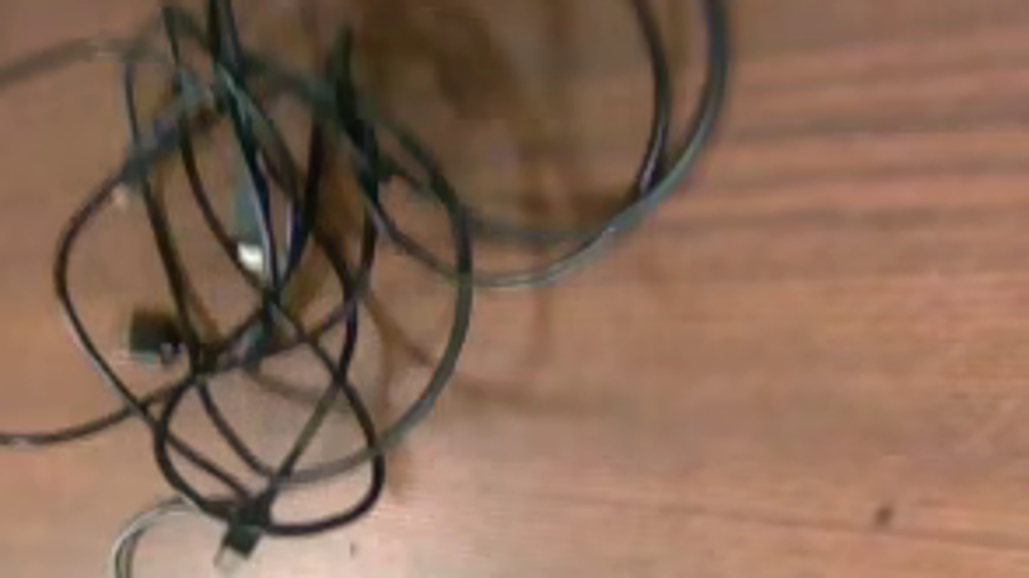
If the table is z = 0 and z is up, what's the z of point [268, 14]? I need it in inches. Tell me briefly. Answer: It's 0.0 inches up.
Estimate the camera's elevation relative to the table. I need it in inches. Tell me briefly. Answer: It's 10.1 inches up.
